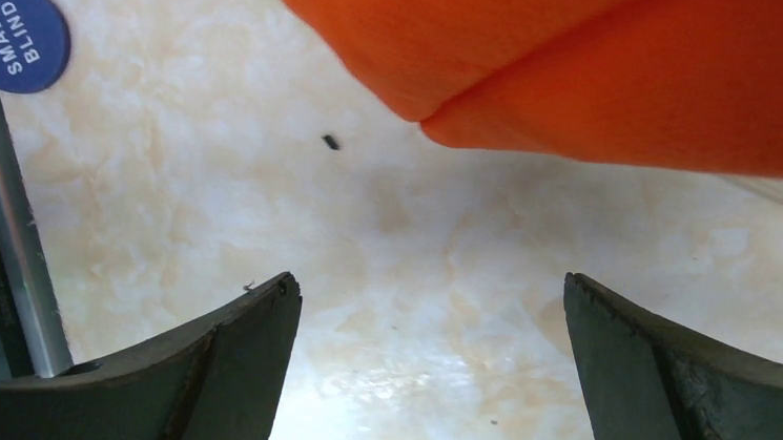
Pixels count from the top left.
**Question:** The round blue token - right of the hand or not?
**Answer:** No.

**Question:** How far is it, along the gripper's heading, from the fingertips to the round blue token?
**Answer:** The fingertips would come level with the round blue token after a forward move of 0.109 m.

